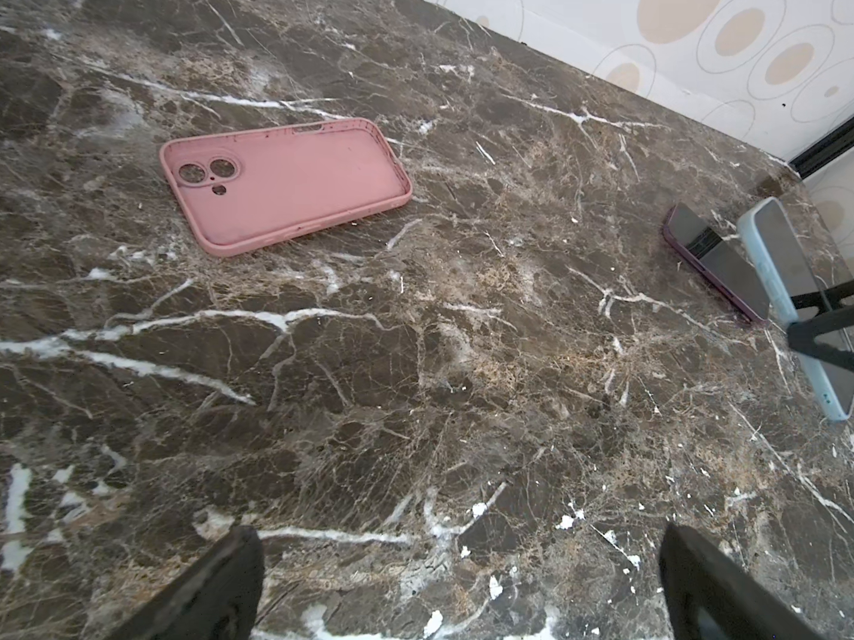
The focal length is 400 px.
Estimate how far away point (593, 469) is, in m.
0.285
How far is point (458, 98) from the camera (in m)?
0.387
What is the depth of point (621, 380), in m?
0.329
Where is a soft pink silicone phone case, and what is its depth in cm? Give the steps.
Location: (318, 175)
Edge pixels: (180, 204), (387, 144)
Size in the image = sqrt((387 - 180)^2 + (204 - 144)^2) = 216 px
Physical size: about 14.9 cm
Distance from the camera = focal length * physical size / size in the image = 400 * 14.9 / 216 = 27.6 cm
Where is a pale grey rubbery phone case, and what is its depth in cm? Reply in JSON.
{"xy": [749, 232], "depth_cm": 27.6}
